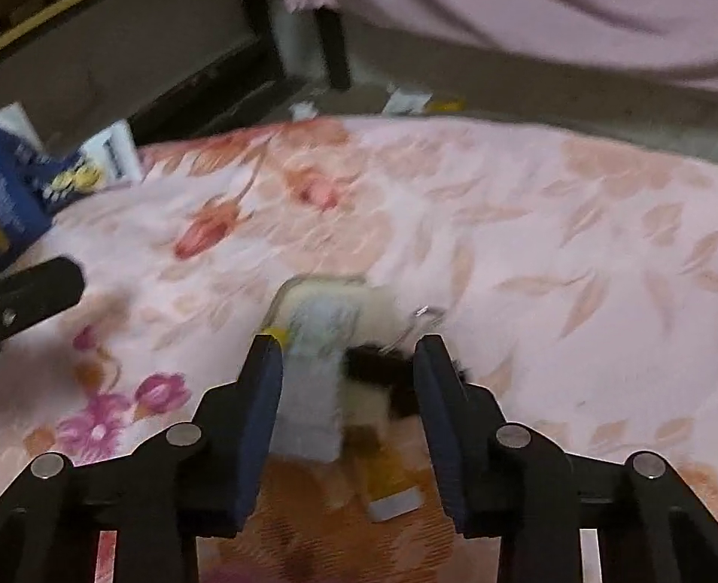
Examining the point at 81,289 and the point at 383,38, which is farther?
the point at 383,38

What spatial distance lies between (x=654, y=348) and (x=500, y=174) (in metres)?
0.11

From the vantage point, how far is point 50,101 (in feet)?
2.87

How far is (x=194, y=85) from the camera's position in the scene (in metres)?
1.15

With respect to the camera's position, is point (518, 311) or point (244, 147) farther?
point (244, 147)

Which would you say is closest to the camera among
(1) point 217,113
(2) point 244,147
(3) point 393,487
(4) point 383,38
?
(3) point 393,487

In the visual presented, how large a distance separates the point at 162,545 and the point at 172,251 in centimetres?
17.6

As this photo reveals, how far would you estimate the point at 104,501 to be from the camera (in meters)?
0.07

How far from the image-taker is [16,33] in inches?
20.13

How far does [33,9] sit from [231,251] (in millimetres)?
896

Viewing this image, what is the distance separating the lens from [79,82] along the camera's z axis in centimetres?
91.6

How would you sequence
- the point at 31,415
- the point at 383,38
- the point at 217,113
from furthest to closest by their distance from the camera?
the point at 217,113
the point at 383,38
the point at 31,415

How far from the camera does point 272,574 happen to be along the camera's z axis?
0.11 meters

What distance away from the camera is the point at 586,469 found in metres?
0.07

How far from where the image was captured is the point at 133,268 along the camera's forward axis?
20.2 cm

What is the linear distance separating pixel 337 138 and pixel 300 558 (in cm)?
20.4

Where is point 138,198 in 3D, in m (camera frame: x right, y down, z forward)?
(-0.129, -0.052, 0.246)

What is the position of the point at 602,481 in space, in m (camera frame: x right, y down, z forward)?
(0.044, 0.036, 0.071)

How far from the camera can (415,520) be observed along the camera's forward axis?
4.73 inches

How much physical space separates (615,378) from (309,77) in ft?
4.62

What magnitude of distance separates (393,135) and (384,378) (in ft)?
0.47

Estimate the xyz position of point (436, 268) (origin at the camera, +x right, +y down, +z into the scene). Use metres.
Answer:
(0.032, -0.009, 0.189)
